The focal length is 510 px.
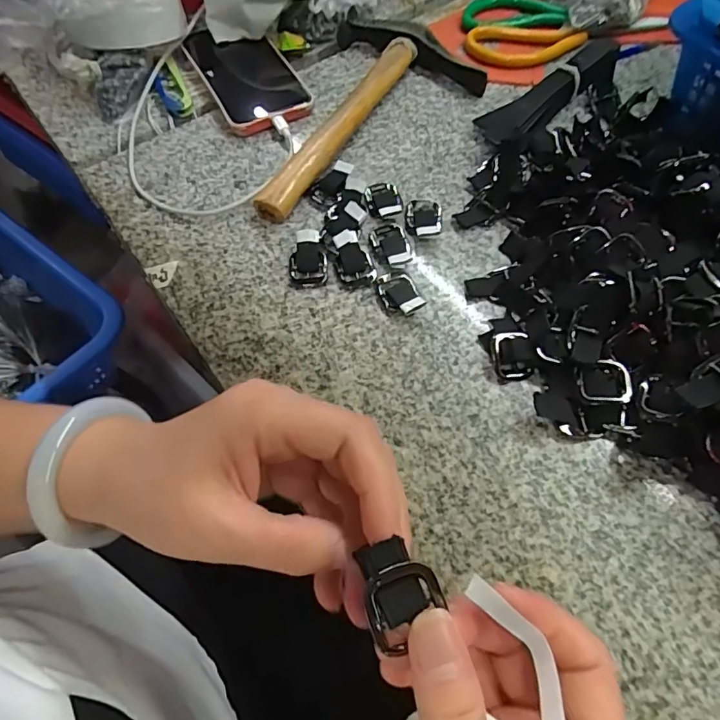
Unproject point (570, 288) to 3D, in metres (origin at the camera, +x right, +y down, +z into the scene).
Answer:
(0.127, -0.043, 0.305)

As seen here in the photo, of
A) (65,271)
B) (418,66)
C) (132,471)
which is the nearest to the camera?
(132,471)

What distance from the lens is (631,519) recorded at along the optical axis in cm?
26.4

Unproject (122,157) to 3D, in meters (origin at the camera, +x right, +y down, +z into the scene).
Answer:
(-0.195, -0.166, 0.414)

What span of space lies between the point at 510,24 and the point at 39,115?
1.411ft

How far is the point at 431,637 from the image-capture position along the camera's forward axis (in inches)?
6.18

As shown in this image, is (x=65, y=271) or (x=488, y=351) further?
(x=65, y=271)

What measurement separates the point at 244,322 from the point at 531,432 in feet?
0.624

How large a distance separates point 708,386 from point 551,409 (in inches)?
3.08

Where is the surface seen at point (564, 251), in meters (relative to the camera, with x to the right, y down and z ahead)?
(0.128, -0.068, 0.316)

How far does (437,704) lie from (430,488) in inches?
5.07

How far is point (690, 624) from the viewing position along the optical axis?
0.241m

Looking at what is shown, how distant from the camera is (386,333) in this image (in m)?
0.323

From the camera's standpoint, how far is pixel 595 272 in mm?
302

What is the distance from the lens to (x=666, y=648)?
0.237m

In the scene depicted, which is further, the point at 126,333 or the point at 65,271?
the point at 126,333

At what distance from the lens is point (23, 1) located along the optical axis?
1.243 ft

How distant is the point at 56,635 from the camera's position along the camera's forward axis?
0.902 feet

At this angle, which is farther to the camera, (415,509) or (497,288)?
(497,288)

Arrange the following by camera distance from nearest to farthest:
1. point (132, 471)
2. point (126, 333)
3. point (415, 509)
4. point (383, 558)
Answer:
point (383, 558)
point (132, 471)
point (415, 509)
point (126, 333)

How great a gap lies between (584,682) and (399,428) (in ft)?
0.491

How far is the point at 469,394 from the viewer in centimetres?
30.1

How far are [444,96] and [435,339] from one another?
24.7 centimetres
